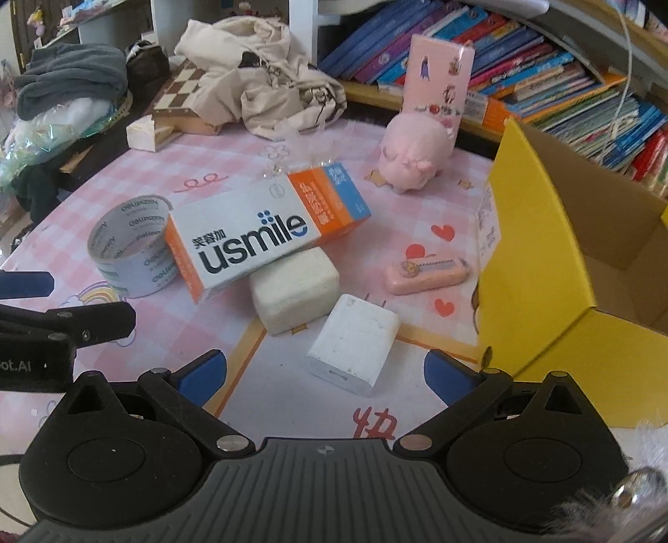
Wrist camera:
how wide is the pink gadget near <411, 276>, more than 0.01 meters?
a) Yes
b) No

a)

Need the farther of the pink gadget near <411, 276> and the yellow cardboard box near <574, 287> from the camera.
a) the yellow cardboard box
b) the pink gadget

b)

